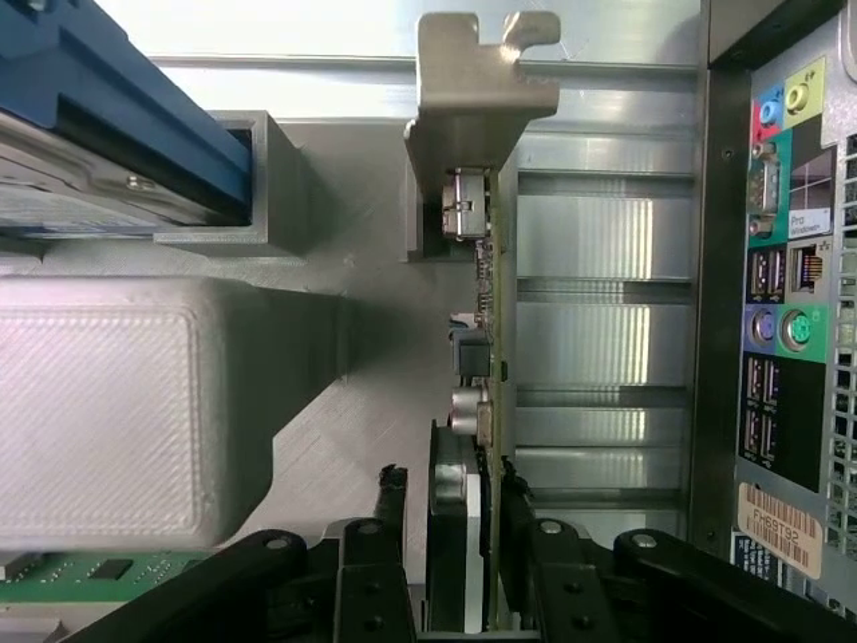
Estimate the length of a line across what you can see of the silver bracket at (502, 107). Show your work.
Physical span: about 1.9 cm
Endpoints: (418, 107), (556, 107)
Span in the image = 556 - 418 = 138 px
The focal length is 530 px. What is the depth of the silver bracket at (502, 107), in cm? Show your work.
Distance from the camera = focal length * physical span / span in the image = 530 * 1.9 / 138 = 7.3 cm
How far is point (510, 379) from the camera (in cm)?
19.5
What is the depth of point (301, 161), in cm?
18.3
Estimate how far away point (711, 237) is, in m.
0.181
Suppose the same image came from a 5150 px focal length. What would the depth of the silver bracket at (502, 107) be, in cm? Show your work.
Distance from the camera = focal length * physical span / span in the image = 5150 * 1.9 / 138 = 70.9 cm
